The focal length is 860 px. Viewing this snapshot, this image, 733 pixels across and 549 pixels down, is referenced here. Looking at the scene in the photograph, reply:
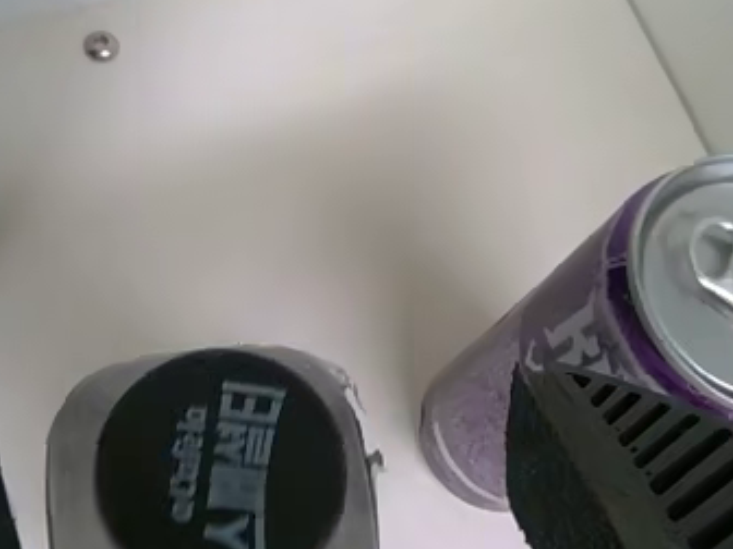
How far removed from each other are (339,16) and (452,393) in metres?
0.18

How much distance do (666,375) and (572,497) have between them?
79 mm

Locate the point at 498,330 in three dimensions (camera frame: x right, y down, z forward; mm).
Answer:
(35, 15, 237)

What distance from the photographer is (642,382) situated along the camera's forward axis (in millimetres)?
170

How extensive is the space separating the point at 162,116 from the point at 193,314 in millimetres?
82

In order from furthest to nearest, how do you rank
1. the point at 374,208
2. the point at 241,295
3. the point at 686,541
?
the point at 374,208, the point at 241,295, the point at 686,541

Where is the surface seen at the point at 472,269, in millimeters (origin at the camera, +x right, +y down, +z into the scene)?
(39, -2, 334)

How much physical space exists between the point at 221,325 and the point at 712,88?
0.734 feet

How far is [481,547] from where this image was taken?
295mm

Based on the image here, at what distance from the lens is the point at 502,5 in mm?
383

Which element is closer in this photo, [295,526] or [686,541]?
[686,541]

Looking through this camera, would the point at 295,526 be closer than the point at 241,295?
Yes

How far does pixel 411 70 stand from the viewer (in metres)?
0.36

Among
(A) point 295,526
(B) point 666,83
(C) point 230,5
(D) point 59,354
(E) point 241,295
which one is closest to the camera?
(A) point 295,526

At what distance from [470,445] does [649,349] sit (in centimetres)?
10.1

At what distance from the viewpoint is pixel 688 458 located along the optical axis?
94mm

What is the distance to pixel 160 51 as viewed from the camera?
0.34 meters

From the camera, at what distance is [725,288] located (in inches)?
6.68

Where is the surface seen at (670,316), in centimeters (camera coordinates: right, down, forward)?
(5.7, 0.8, 16.8)

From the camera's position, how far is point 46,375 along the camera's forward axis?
0.29 meters

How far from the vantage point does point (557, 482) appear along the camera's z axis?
3.90 inches

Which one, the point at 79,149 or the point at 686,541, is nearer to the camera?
the point at 686,541

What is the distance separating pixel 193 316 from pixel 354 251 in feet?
0.22
